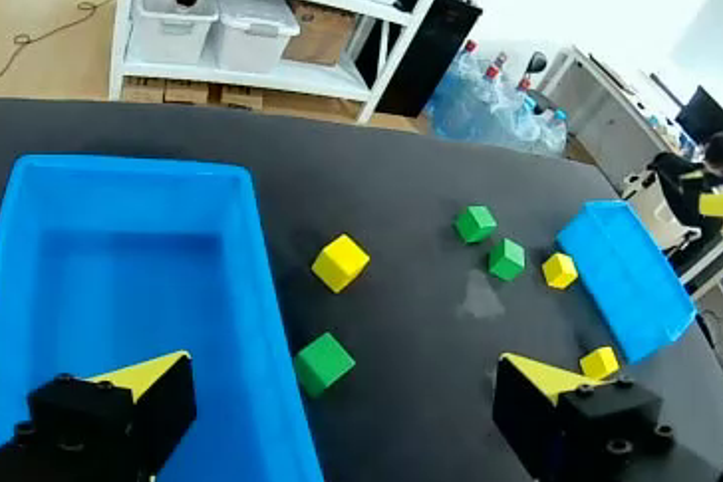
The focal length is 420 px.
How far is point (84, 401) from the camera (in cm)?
6.3
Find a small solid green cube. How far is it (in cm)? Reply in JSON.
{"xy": [507, 258], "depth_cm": 42.1}
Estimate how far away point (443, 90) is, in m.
2.001
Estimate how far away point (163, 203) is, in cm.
28.4
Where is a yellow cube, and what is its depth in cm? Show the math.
Pixel: (344, 258)
Endpoints: (322, 280), (359, 244)
Span in pixels = √((359 - 322)² + (280 - 244)²) = 52 px
Real span ≈ 4.2 cm
Depth = focal length × real span / span in pixels = 420 × 4.2 / 52 = 33.9 cm
